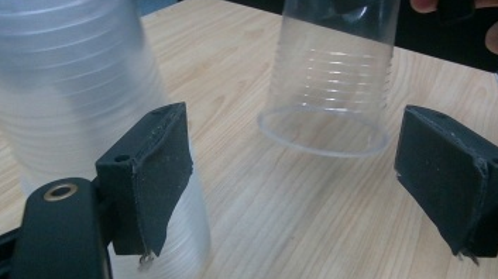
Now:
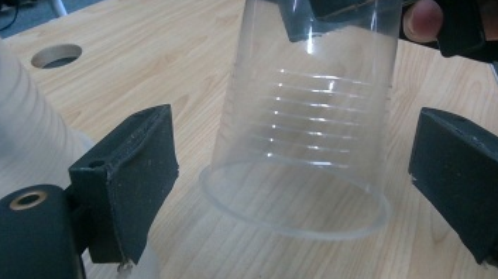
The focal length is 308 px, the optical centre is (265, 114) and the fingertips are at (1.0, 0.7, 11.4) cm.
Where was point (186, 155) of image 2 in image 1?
[226, 143]
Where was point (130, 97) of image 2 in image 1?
[175, 97]
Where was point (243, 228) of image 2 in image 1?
[278, 201]
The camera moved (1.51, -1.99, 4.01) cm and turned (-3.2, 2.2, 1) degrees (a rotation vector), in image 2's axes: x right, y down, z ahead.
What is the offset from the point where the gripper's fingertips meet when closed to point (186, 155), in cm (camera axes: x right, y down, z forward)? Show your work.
In image 1: (226, 143)
Lens distortion: small
Corrected for the turn = (226, 143) rotated by (3.2, -2.2, -1) degrees = (214, 127)
Parallax in x = 214 - 186 = 28 px
Pixels from centre = 214 - 265 = -51 px
Depth = (focal length * move right - pixels from centre * move ahead) / parallax = (308 * 1.51 - (-51) * 4.01) / 28 = (465.08 - (-204.51)) / 28 = 669.59 / 28 = 23.9 cm
Right of the camera = (x - centre x) * depth / focal length = (186 - 265) * 23.9 / 308 = -6.1 cm
Down from the camera = (y - centre y) * depth / focal length = (155 - 114) * 23.9 / 308 = 3.2 cm
Offset = (right, down, depth) - fingertips = (-6.1, 3.2, 23.9) - (1.0, 0.7, 11.4) = (-7.1, 2.5, 12.5) cm
Between the fingers? no
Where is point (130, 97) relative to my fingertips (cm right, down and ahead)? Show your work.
In image 1: (175, 97)
Lens distortion: small
Corrected for the turn = (175, 97) rotated by (3.2, -2.2, -1) degrees = (161, 81)
Parallax in x = 161 - 130 = 31 px
Pixels from centre = 161 - 265 = -104 px
Depth = (focal length * move right - pixels from centre * move ahead) / parallax = (308 * 1.51 - (-104) * 4.01) / 31 = (465.08 - (-417.04)) / 31 = 882.12 / 31 = 28.5 cm
Right of the camera = (x - centre x) * depth / focal length = (130 - 265) * 28.5 / 308 = -12.5 cm
Down from the camera = (y - centre y) * depth / focal length = (97 - 114) * 28.5 / 308 = -1.6 cm
Offset = (right, down, depth) - fingertips = (-12.5, -1.6, 28.5) - (1.0, 0.7, 11.4) = (-13.5, -2.3, 17.1) cm
Between the fingers? no
